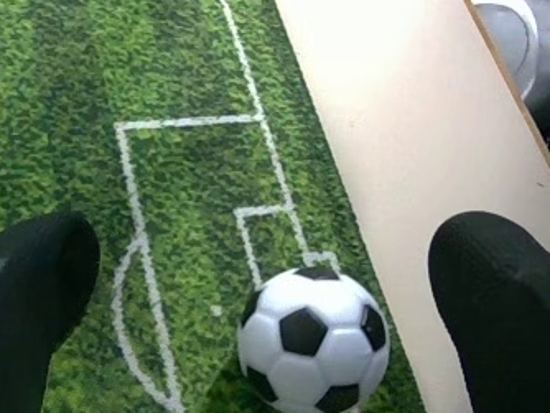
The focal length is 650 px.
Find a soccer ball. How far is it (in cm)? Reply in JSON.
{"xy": [315, 339], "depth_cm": 8.6}
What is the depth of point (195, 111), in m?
0.125
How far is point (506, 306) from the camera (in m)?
0.082
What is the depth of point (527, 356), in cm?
7.6
